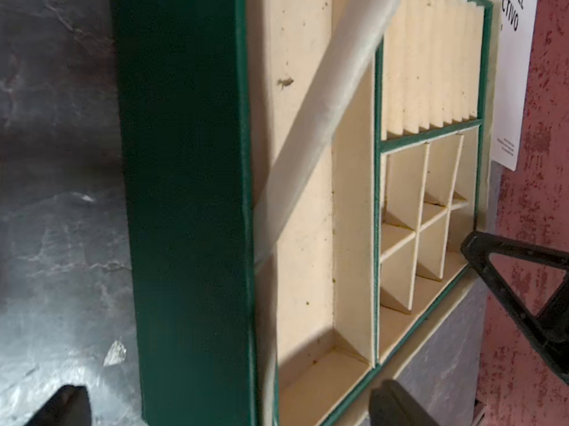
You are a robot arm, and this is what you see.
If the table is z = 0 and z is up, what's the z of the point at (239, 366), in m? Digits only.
0.055

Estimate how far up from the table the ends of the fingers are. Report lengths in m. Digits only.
0.061

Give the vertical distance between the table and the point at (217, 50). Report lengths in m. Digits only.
0.051

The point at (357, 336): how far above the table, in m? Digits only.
0.053

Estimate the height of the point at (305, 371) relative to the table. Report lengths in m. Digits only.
0.042

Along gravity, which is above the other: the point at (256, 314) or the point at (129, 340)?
point at (256, 314)

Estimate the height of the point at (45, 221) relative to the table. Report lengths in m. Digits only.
0.000

